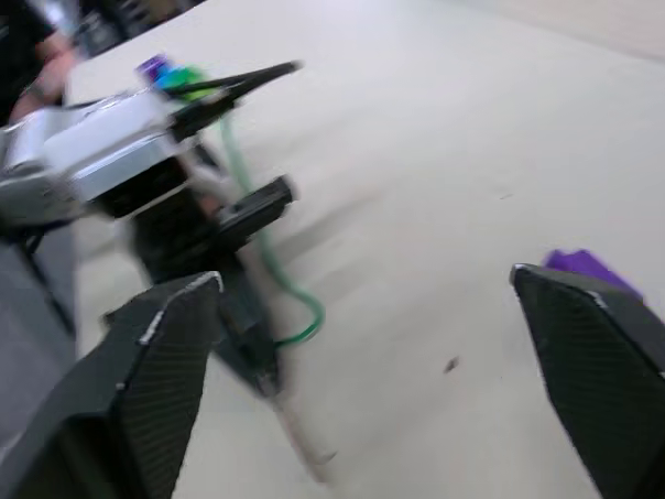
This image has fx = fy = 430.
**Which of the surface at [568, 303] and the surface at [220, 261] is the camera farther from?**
The surface at [220, 261]

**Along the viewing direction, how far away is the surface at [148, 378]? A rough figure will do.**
6 centimetres

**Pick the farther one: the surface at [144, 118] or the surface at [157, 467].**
The surface at [144, 118]

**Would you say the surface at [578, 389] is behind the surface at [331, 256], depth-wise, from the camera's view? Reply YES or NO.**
NO

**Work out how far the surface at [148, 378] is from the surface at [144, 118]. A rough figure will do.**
14 centimetres

